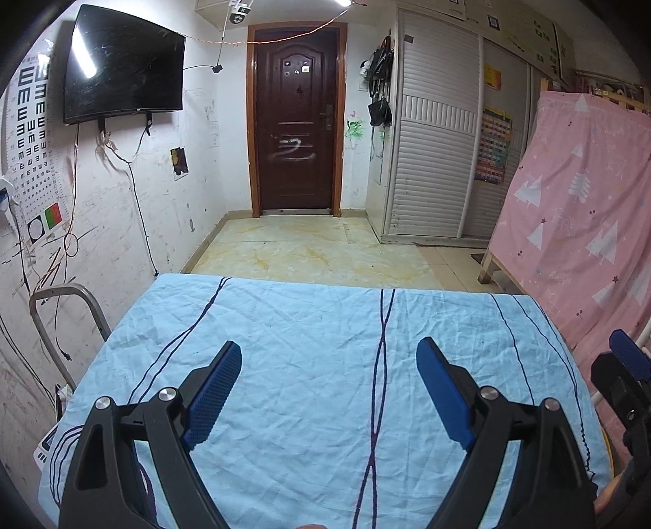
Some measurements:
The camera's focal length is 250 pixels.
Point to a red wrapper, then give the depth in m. This photo doesn't show any red wrapper.
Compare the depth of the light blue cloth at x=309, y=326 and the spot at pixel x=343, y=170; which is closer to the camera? The light blue cloth at x=309, y=326
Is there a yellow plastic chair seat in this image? No
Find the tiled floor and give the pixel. x=317, y=252
